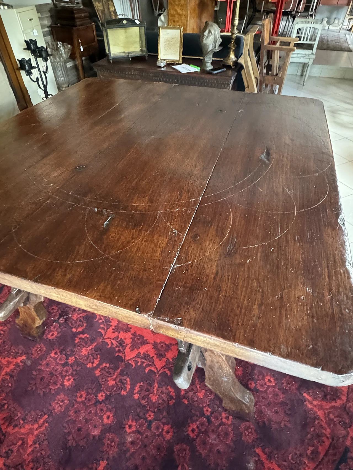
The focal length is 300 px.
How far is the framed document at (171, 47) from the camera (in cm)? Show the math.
Edges: (171, 26), (169, 63)
True size ≈ 35.0 cm
Size in the image = √((171 − 169)² + (63 − 26)²) = 37 px
Distance = focal length × true size ÷ size in the image = 300 × 35.0 ÷ 37 = 283.8 cm
